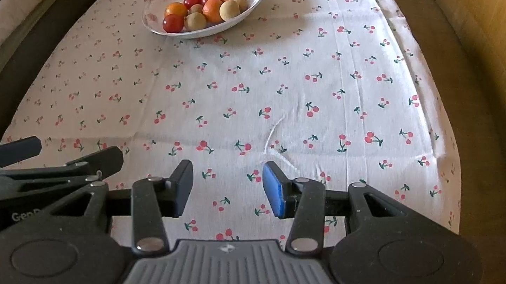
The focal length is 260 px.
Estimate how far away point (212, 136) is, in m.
0.259
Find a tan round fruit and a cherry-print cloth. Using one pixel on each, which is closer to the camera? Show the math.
Tan round fruit: at (196, 21), depth ~ 33.0 cm
Cherry-print cloth: at (321, 86), depth ~ 26.7 cm
Compare the depths: 26.7 < 33.0
Answer: cherry-print cloth
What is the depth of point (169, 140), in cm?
26.6
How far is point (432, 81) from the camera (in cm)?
23.8
